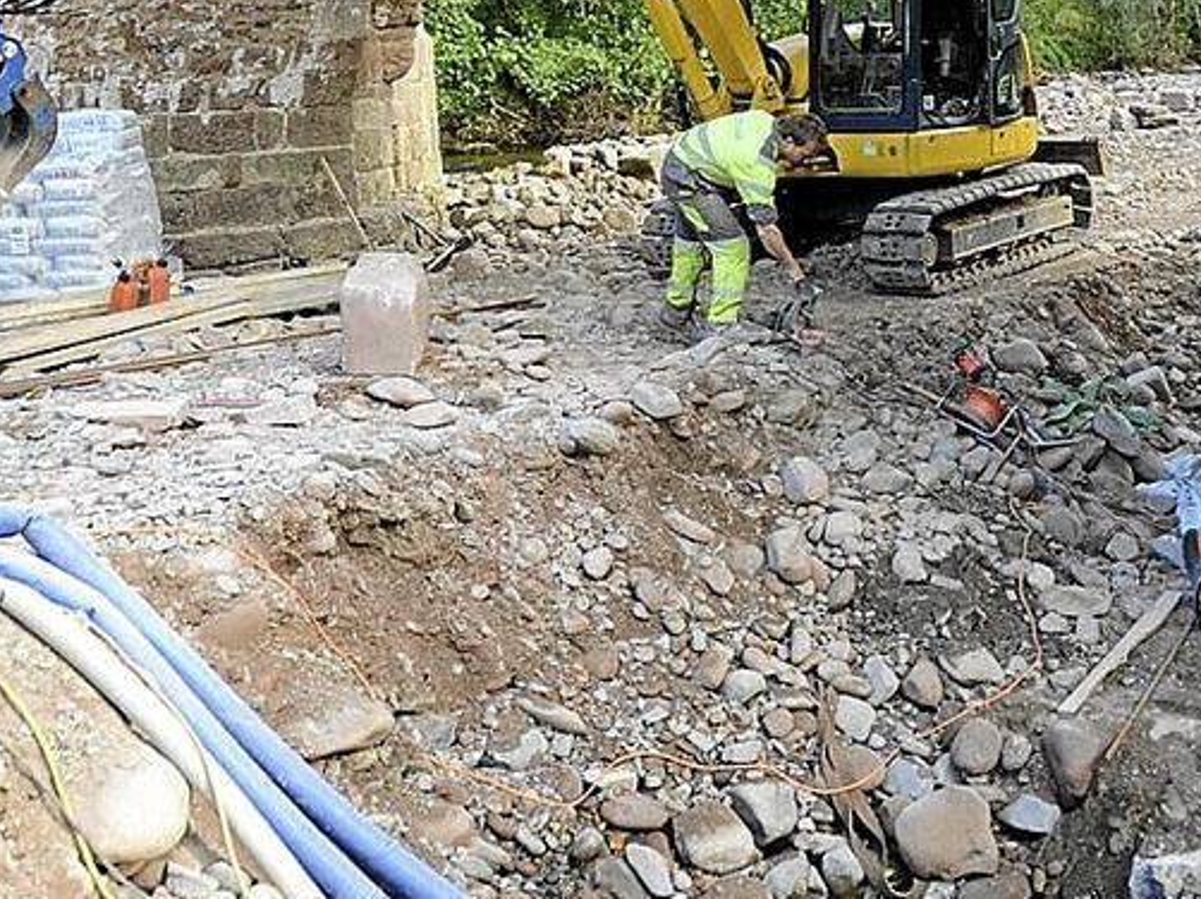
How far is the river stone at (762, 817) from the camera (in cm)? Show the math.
Edge pixels: (733, 808), (800, 808)
True size ≈ 21.0 cm
Size in the image = 800 - 733 = 67 px
Focal length ≈ 1780 px
Distance = focal length * true size / size in the image = 1780 * 21.0 / 67 = 557.9 cm
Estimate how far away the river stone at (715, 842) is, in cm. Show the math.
Edge pixels: (672, 836), (754, 837)
True size ≈ 25.2 cm
Size in the image = sqrt((754 - 672)^2 + (837 - 836)^2) = 82 px
Distance = focal length * true size / size in the image = 1780 * 25.2 / 82 = 547.0 cm
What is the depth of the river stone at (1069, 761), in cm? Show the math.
Edge pixels: (1072, 717), (1072, 806)
True size ≈ 29.2 cm
Size in the image = 806 - 717 = 89 px
Distance = focal length * true size / size in the image = 1780 * 29.2 / 89 = 584.0 cm
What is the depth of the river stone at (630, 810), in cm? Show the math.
Edge pixels: (598, 813), (671, 813)
True size ≈ 22.5 cm
Size in the image = 671 - 598 = 73 px
Distance = focal length * true size / size in the image = 1780 * 22.5 / 73 = 548.6 cm
